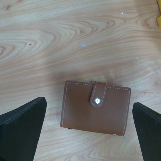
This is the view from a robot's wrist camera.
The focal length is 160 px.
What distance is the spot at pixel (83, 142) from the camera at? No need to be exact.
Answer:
The camera is 26 centimetres from the spot at pixel (83, 142).
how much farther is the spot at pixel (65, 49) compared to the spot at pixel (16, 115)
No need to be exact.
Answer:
Close to 16 centimetres.
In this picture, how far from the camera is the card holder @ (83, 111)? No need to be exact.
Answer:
The depth is 24 centimetres.
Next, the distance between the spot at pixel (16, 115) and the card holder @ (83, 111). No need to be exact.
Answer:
Straight line: 15 centimetres.
